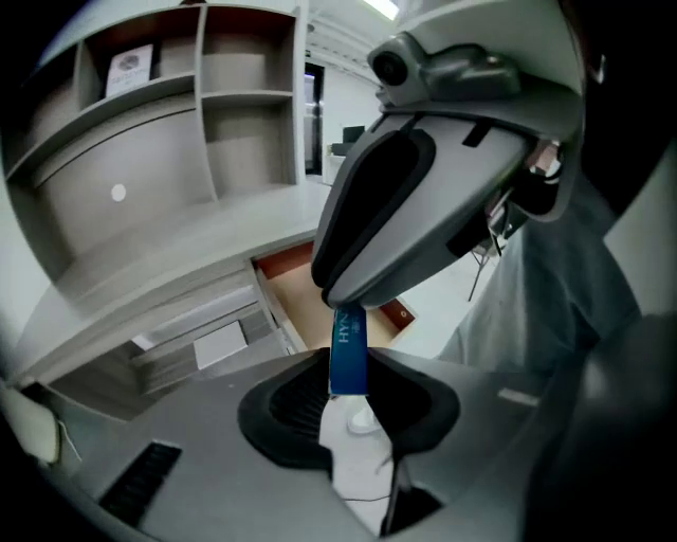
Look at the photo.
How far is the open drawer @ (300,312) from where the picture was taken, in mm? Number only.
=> 284
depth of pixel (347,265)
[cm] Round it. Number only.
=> 8
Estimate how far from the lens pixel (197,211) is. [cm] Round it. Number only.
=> 29
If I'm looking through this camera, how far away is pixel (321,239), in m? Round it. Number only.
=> 0.11
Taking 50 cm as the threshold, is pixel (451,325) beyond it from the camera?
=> Yes.
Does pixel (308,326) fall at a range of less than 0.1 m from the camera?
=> No.
